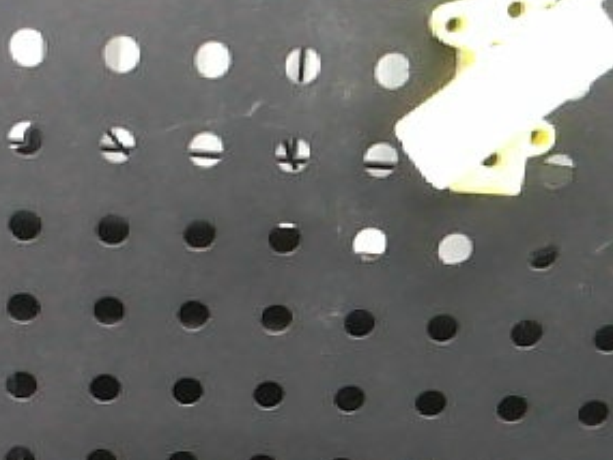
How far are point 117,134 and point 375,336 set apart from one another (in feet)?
0.20

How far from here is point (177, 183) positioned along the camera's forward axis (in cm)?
18.3

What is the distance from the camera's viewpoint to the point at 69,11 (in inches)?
6.80

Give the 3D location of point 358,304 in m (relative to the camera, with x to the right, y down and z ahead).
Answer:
(0.009, 0.013, 0.193)

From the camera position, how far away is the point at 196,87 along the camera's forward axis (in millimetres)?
179

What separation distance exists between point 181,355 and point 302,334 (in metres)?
0.02

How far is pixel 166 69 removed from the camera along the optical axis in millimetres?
177

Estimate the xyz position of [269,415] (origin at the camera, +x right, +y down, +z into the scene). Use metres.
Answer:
(-0.007, 0.035, 0.196)

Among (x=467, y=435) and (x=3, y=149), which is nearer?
(x=3, y=149)

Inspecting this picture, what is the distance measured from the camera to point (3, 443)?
193 mm

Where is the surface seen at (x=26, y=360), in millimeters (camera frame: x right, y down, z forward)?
(-51, 24, 189)

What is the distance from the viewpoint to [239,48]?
17.7cm

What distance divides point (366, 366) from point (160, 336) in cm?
3.8

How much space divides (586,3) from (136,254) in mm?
84

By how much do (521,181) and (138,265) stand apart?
0.07 meters

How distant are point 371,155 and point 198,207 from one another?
0.106 feet

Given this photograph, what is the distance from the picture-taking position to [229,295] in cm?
18.9

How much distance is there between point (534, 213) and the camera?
19.1 centimetres

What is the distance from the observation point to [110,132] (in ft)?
0.60

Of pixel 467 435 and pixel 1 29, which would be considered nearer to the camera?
pixel 1 29
